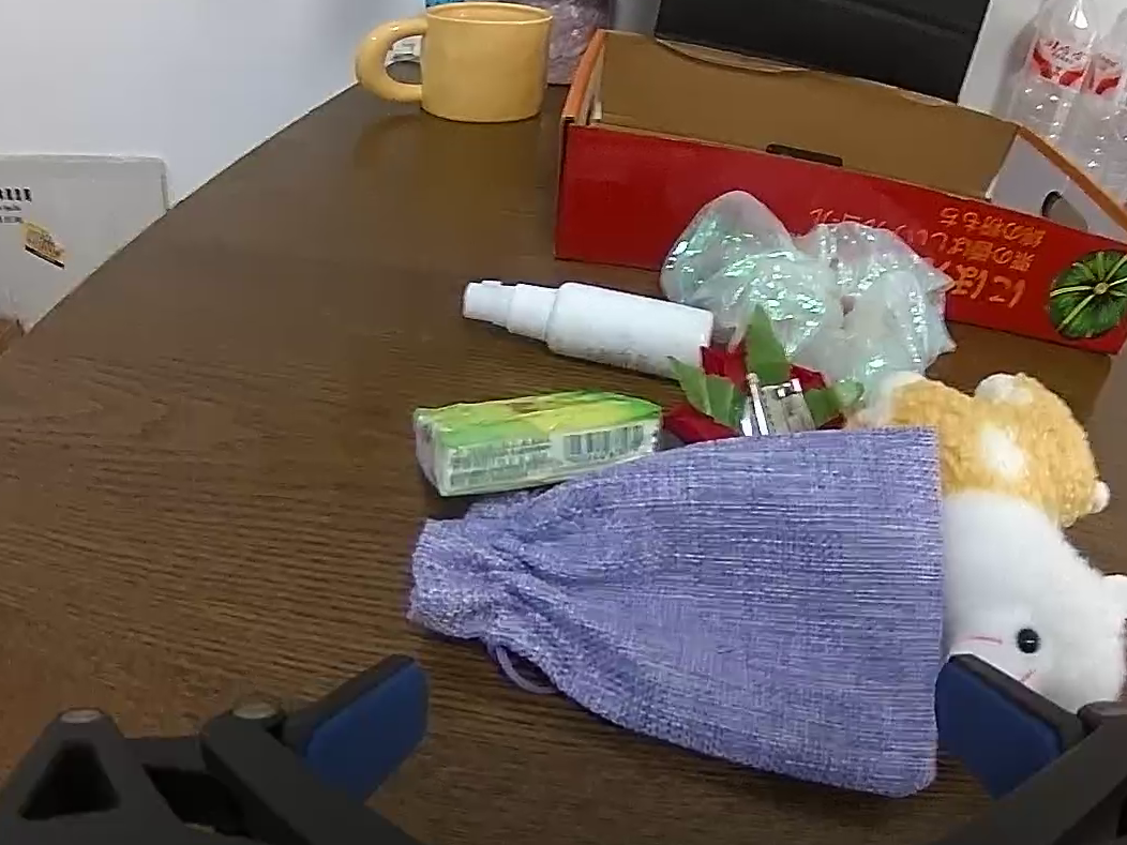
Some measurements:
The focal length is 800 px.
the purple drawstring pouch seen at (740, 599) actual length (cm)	13.2
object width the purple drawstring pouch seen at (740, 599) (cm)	7.3
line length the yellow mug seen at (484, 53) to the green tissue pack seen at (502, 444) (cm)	39.9
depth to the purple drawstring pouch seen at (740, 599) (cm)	20.6
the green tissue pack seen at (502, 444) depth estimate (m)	0.215
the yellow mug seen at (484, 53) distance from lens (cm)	48.7
